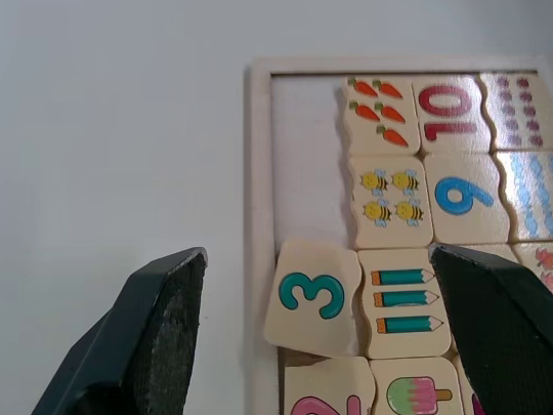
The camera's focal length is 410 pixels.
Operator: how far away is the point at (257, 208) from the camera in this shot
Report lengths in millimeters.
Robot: That's 152 millimeters.
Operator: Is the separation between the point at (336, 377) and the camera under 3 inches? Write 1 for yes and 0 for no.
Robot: 0
